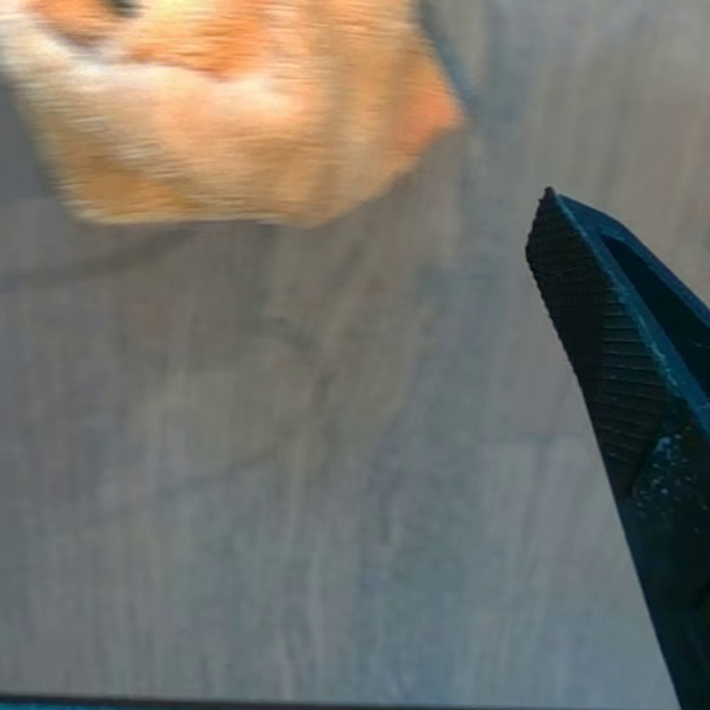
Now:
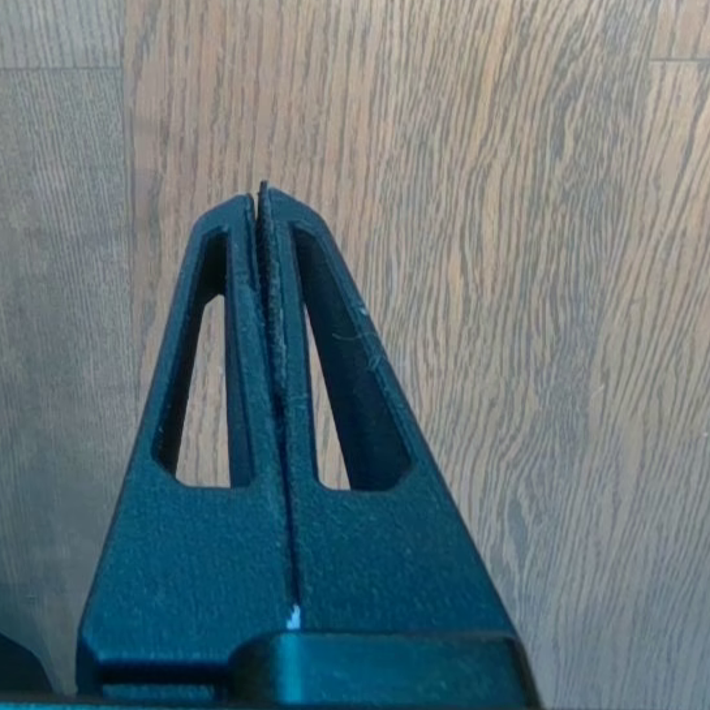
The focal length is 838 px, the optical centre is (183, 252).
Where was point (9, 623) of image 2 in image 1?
out of view
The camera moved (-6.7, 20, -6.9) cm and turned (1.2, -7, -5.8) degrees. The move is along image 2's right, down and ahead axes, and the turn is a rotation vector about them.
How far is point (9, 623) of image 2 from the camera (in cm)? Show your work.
Match in image 1: out of view, so can't triangulate
Estimated depth ~ 53.3 cm
